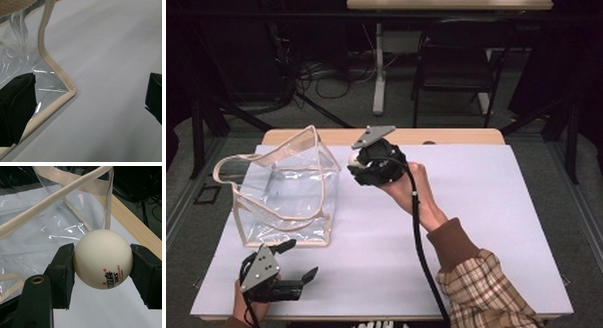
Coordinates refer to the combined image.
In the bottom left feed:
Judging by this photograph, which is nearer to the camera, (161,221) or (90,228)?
(90,228)

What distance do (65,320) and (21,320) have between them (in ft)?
0.763

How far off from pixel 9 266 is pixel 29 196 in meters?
0.221

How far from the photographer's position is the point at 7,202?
39.4cm

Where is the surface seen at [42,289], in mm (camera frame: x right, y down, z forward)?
(-16, 18, 63)

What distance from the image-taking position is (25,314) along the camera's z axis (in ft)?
0.167

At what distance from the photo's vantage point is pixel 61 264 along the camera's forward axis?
7.4 cm

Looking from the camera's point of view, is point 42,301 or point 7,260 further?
point 7,260

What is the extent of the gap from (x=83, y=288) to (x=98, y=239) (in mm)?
225

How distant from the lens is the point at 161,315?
284 mm

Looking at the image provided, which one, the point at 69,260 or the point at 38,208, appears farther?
the point at 38,208

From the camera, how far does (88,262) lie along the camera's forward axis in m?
0.082

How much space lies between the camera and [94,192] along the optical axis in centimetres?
24.3

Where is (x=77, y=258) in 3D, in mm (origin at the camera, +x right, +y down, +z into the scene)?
(-2, 7, 87)

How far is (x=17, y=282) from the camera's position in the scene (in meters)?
0.248

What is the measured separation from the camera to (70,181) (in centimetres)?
27.9

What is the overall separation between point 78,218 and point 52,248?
0.120 m
